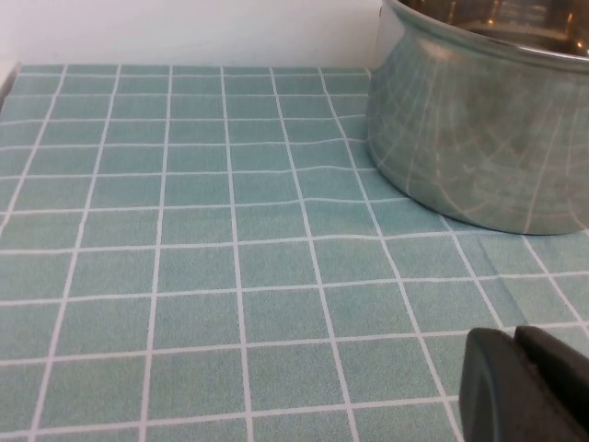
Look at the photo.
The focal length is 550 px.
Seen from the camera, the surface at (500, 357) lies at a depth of 9.6 centimetres.
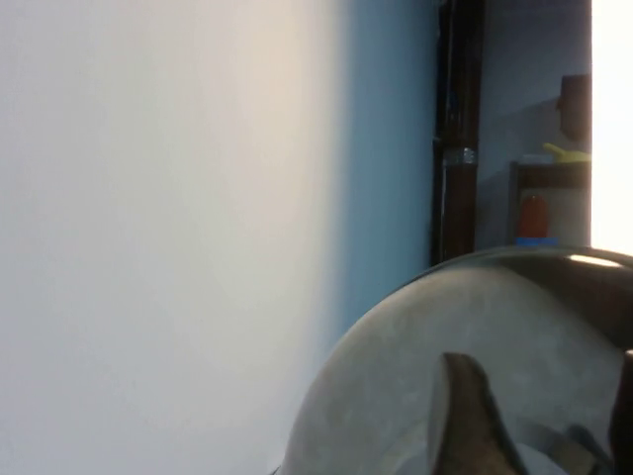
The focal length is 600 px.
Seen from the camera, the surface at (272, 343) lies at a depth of 111.6 centimetres.
